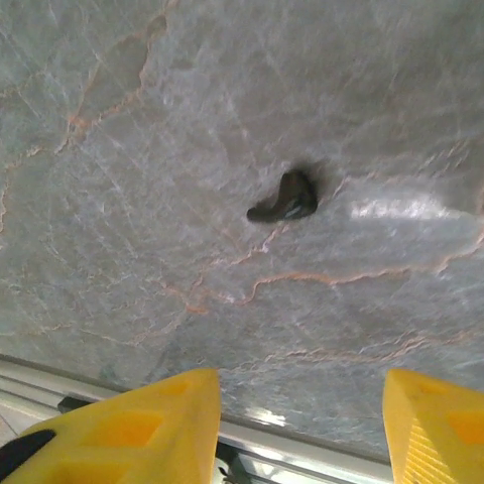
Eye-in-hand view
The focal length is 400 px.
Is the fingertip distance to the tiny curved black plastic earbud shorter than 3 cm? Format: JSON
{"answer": false}

